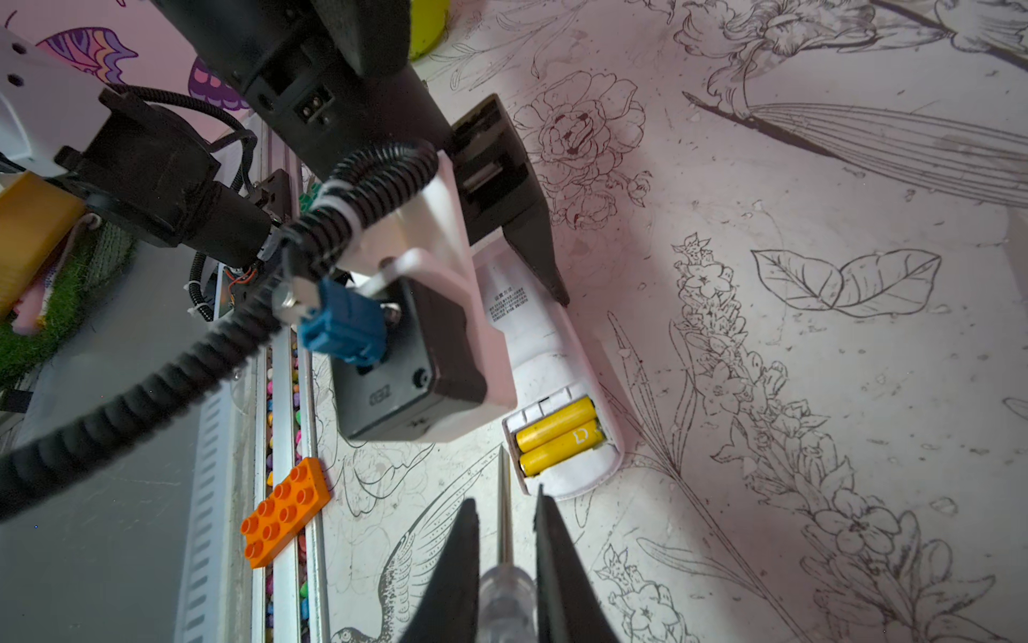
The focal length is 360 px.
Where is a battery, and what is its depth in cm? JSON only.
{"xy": [583, 438], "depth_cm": 17.1}
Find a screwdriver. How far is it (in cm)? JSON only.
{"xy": [505, 588], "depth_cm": 6.7}
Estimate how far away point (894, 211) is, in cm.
16.5
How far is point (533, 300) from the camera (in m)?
0.207
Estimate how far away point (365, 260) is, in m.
0.098
